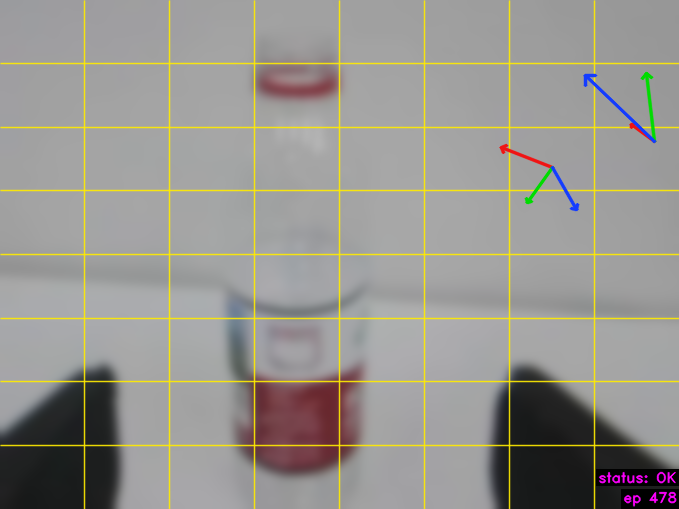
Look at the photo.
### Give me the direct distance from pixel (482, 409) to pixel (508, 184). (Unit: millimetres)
My estimate is 149 millimetres.

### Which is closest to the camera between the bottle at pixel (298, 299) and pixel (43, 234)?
The bottle at pixel (298, 299) is nearer.

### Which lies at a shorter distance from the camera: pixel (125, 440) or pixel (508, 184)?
Pixel (125, 440), I think.

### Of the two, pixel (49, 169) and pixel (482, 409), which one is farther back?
Looks like pixel (49, 169).

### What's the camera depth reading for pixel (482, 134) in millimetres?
457 millimetres.

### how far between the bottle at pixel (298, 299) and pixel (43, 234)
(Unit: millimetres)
My estimate is 319 millimetres.

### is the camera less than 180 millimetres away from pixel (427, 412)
no

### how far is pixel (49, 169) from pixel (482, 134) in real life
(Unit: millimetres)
Estimated: 295 millimetres.

